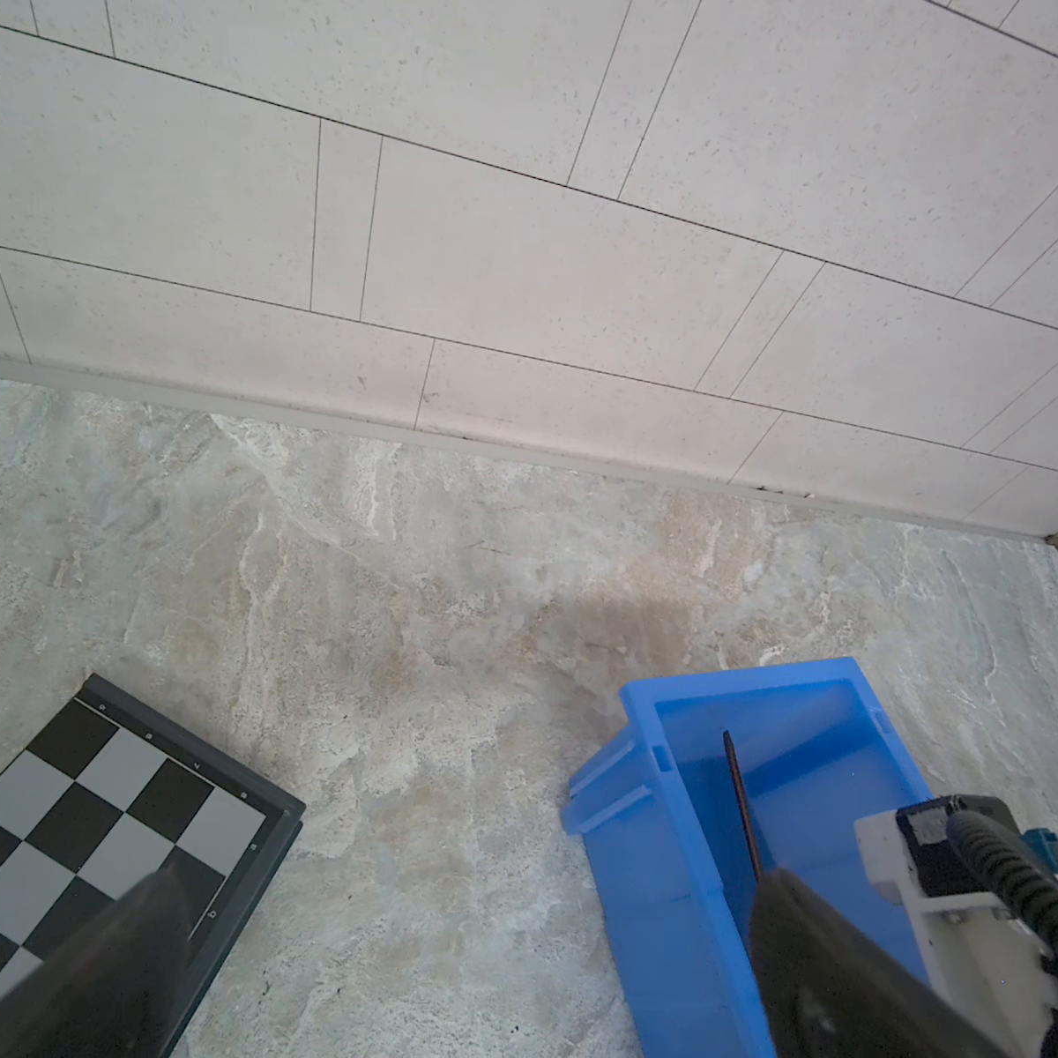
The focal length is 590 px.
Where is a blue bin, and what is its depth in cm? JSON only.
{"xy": [821, 751], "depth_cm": 34.5}
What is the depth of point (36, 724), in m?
0.303
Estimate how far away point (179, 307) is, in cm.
42.3
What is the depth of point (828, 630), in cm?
47.9
